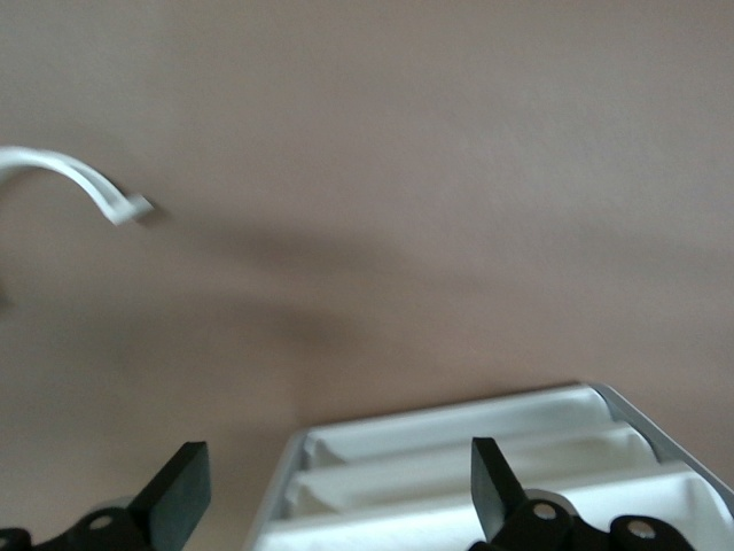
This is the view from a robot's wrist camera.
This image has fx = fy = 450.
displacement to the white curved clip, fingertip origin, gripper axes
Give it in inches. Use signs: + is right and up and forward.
-7.6, 4.1, 8.0
